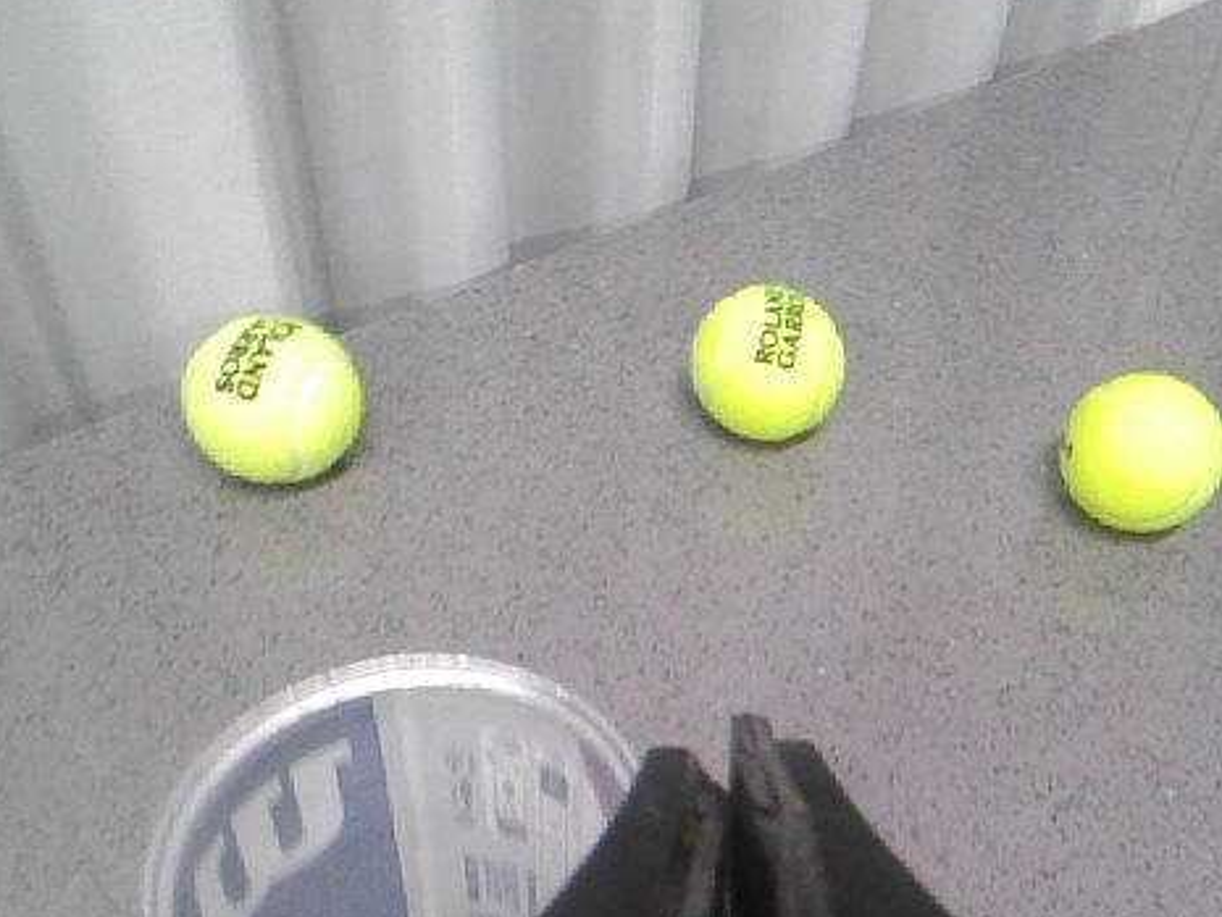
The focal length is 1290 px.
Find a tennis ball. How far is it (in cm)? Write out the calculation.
Pixel: (269, 390)
Endpoints: (273, 313), (273, 482)
Apparent size = 482 - 313 = 169 px
True size ≈ 6.7 cm
Distance from the camera = focal length * true size / apparent size = 1290 * 6.7 / 169 = 51.1 cm
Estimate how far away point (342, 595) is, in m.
0.499
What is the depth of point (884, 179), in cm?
75.0
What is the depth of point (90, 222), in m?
0.526
